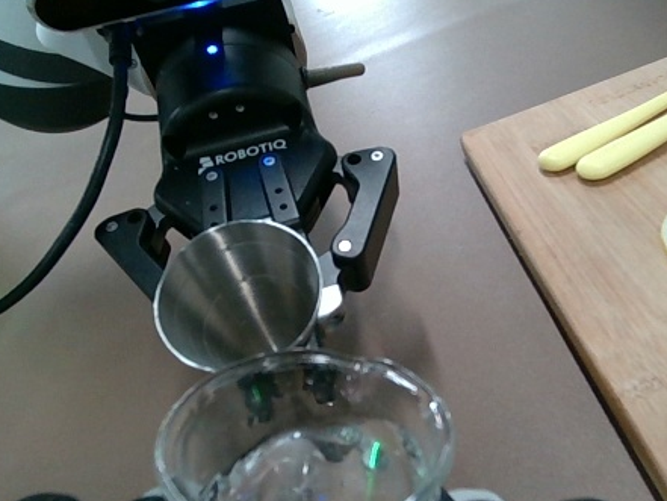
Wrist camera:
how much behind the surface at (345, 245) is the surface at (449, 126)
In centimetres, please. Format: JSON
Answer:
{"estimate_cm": 23.6}
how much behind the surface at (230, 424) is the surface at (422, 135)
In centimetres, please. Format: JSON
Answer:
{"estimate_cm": 32.8}
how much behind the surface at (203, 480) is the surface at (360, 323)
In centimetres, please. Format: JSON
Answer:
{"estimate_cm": 18.6}
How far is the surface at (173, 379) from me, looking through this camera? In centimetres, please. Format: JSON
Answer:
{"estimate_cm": 35.0}
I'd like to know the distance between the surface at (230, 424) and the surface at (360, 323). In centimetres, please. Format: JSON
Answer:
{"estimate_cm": 19.0}
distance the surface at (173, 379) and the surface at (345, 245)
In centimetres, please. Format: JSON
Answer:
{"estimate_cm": 17.8}
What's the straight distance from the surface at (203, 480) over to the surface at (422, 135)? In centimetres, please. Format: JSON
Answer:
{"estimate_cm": 37.3}
